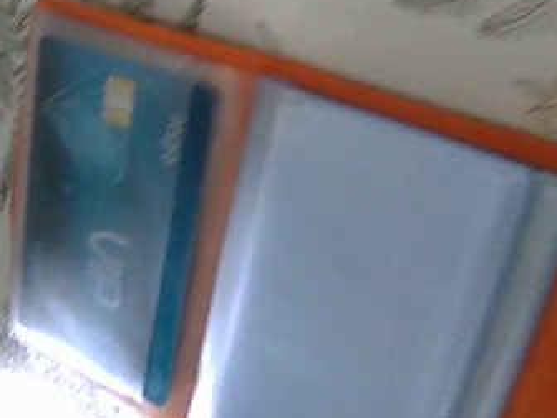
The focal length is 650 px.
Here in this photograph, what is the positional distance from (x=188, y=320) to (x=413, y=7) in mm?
89

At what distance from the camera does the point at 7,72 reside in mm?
201

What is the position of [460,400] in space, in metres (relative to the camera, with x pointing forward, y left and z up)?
(0.128, -0.036, -0.038)

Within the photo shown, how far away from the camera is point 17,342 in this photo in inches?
8.85

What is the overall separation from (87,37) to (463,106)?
9.1cm

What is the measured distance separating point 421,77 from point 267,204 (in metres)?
0.042

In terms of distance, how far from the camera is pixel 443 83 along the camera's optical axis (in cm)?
12.7

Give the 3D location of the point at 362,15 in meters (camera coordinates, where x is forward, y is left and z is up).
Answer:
(0.134, -0.017, 0.040)

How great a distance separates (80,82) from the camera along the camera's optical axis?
0.160 meters

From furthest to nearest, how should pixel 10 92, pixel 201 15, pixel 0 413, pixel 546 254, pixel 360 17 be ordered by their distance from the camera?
1. pixel 0 413
2. pixel 10 92
3. pixel 201 15
4. pixel 360 17
5. pixel 546 254

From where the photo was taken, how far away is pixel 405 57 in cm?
13.0

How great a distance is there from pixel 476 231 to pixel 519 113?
24 mm

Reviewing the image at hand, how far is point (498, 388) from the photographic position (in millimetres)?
126

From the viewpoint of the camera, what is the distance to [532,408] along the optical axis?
0.123 meters

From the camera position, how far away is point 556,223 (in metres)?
0.112

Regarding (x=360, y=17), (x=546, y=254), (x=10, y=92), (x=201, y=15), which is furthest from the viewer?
(x=10, y=92)

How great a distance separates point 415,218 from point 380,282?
16 millimetres

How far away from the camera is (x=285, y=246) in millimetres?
142

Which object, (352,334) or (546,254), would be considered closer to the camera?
(546,254)

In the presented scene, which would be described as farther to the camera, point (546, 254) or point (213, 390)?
point (213, 390)

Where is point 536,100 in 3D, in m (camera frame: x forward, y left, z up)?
(0.118, -0.048, 0.020)

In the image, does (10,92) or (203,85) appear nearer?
(203,85)
